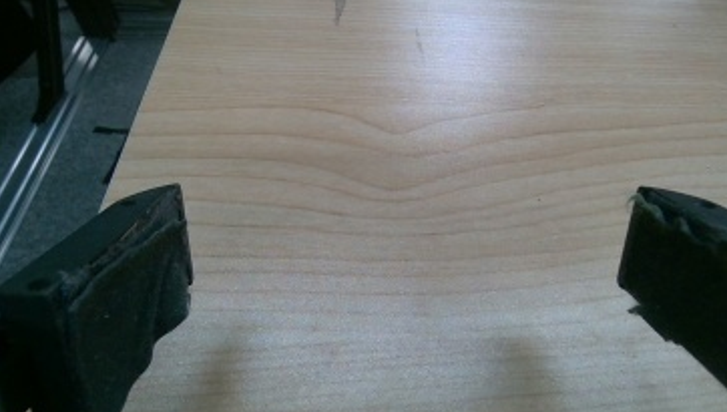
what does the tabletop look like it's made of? it looks like light wood, or a wood-grain laminate.
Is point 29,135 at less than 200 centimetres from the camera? Yep.
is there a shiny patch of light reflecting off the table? yes, there's a bright patch of reflected light near the top of the table.
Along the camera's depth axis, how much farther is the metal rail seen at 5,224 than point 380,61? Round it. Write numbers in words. Seventy-nine centimetres.
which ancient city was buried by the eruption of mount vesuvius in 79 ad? pompeii was buried by the eruption of mount vesuvius in 79 ad.
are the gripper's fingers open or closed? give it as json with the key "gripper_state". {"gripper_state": "open"}
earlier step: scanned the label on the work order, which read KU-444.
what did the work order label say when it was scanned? it said KU-444.
